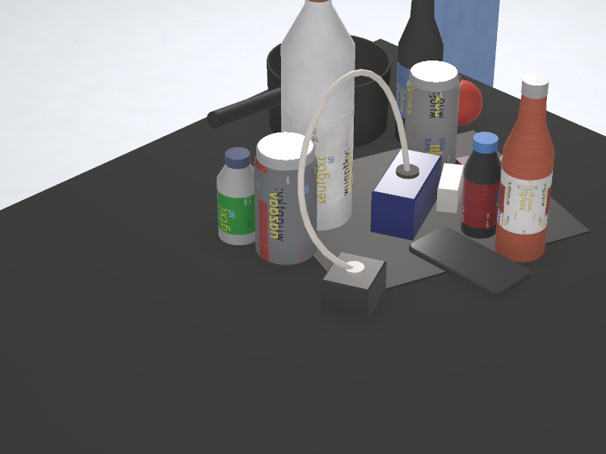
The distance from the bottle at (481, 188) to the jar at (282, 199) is 0.25m.
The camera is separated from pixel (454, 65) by 3.79m.
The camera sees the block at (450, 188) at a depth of 1.89m.
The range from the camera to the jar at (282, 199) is 1.75m.
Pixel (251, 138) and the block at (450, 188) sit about 0.32m from each other.
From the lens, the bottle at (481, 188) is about 1.82m away.
